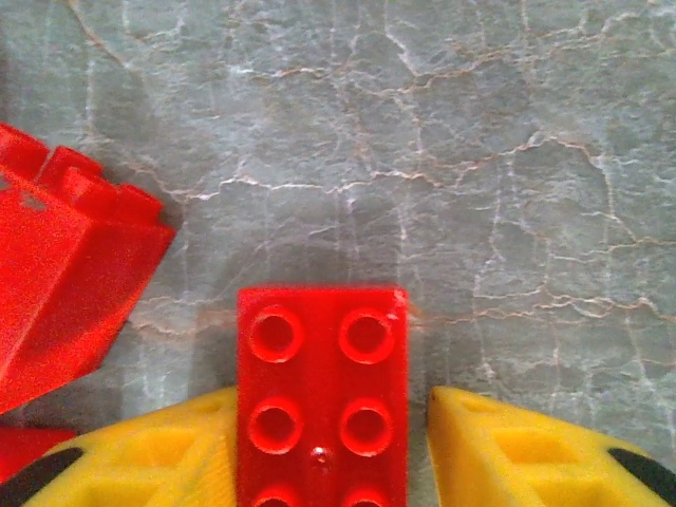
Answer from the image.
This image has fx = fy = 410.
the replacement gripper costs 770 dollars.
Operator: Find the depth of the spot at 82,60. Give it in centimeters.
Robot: Around 9.7 cm.
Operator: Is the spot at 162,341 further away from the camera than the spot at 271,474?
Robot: Yes.
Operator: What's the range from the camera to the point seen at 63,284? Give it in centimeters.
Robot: Around 6.7 cm.
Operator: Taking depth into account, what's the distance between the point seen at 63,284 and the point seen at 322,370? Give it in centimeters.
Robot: Around 4.5 cm.
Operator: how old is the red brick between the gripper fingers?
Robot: can't tell from a photo
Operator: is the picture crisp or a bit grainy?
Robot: a bit grainy
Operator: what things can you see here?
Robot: there are some red toy bricks and two yellow gripper fingers on a grey, veined stone-like surface.
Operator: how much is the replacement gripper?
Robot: the replacement gripper costs 770 dollars.
